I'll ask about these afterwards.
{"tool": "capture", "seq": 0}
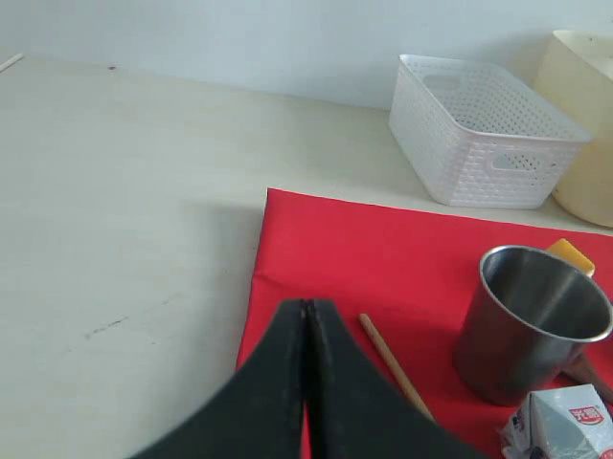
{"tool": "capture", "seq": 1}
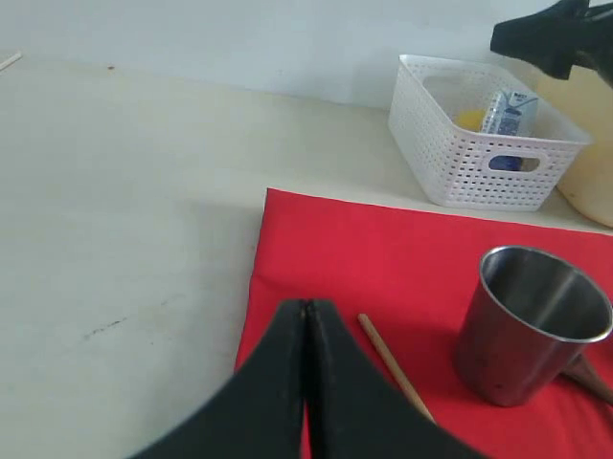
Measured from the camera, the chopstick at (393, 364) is 31.3 centimetres away.
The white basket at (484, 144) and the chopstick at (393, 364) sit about 23.4 centimetres from each other.
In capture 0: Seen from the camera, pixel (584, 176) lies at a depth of 50.7 centimetres.
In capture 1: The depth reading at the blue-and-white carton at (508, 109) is 50.2 centimetres.
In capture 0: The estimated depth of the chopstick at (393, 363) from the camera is 31.4 centimetres.
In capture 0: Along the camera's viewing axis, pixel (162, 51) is 63.8 centimetres out.
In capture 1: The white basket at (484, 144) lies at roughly 44.1 centimetres from the camera.
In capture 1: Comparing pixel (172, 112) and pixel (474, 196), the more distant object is pixel (172, 112).
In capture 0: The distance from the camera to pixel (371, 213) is 42.2 centimetres.
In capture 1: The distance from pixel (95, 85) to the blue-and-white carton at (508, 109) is 49.4 centimetres.
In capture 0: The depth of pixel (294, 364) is 8.5 centimetres.
